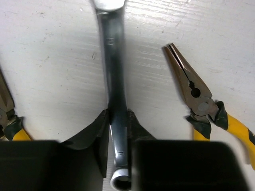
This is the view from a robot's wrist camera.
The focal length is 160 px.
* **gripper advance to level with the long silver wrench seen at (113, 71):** 2 cm
